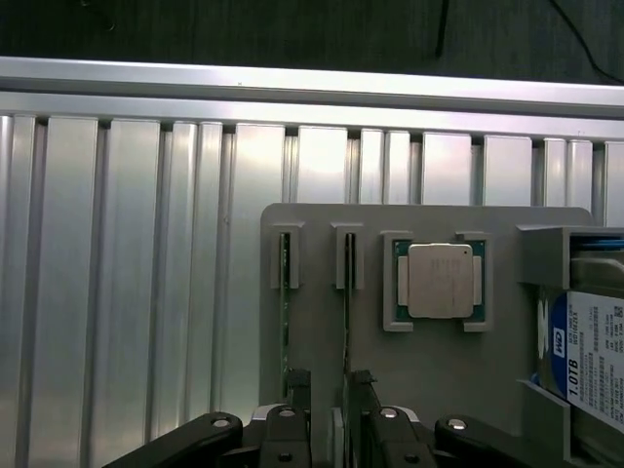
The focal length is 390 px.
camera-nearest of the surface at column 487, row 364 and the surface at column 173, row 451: the surface at column 173, row 451
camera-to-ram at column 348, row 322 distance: 22.6 cm
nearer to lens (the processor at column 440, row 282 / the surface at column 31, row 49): the processor at column 440, row 282
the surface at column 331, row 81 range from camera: 24.5 cm
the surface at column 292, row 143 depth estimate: 24.8 cm
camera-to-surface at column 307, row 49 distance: 110.5 cm
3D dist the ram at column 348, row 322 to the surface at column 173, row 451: 15.0 cm
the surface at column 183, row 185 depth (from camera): 24.2 cm
